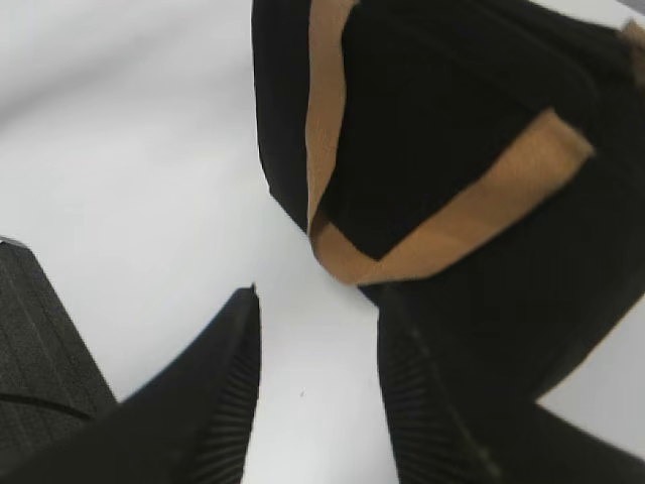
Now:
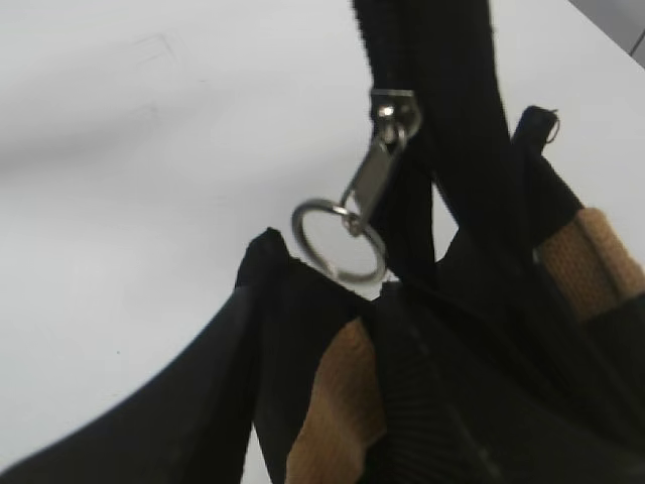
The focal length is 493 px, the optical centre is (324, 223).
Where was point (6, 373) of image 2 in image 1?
[90, 222]
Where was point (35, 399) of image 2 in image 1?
[118, 232]
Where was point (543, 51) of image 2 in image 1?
out of view
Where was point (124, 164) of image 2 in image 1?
[137, 79]
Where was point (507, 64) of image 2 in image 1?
out of view
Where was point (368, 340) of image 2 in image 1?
moved
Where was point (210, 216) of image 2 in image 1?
[213, 97]
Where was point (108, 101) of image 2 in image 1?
[110, 41]
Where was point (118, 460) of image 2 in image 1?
on the gripper
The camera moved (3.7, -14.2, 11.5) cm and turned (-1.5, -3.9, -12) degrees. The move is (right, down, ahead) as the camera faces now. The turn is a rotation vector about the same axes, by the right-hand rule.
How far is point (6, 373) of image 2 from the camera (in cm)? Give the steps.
Match in image 1: (90, 222)
Lens distortion: small
Corrected for the turn = (90, 222) rotated by (1.5, 3.9, 12) degrees = (136, 166)
Shift in y = 166 - 373 = -207 px
Pixels from centre = 166 - 223 = -57 px
Depth = (focal length * move down - pixels from centre * move ahead) / shift = (493 * (-14.2) - (-57) * 11.5) / (-207) = (-7000.6 - (-655.5)) / (-207) = -6345.1 / (-207) = 30.7 cm
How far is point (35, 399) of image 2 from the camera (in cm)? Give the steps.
Match in image 1: (118, 232)
Lens distortion: small
Corrected for the turn = (118, 232) rotated by (1.5, 3.9, 12) degrees = (160, 181)
Shift in y = 181 - 399 = -218 px
Pixels from centre = 181 - 223 = -42 px
Depth = (focal length * move down - pixels from centre * move ahead) / shift = (493 * (-14.2) - (-42) * 11.5) / (-218) = (-7000.6 - (-483)) / (-218) = -6517.6 / (-218) = 29.9 cm
